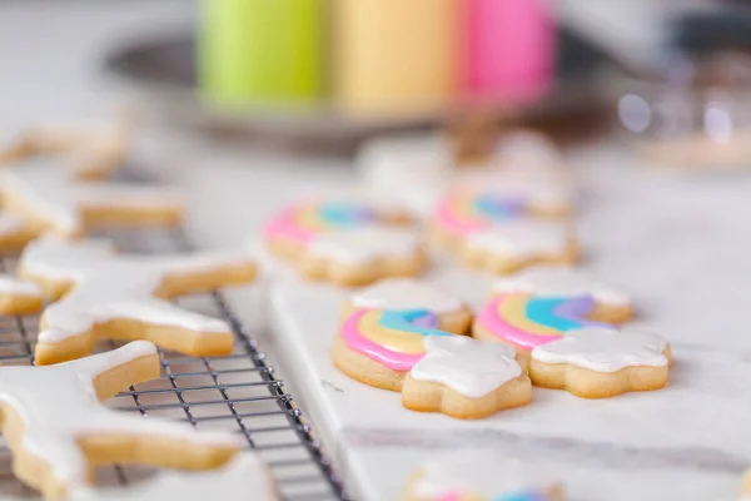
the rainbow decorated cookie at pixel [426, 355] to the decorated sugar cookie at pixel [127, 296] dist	0.125 m
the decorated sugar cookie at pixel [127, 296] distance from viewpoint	0.654 m
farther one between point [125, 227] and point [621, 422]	point [125, 227]
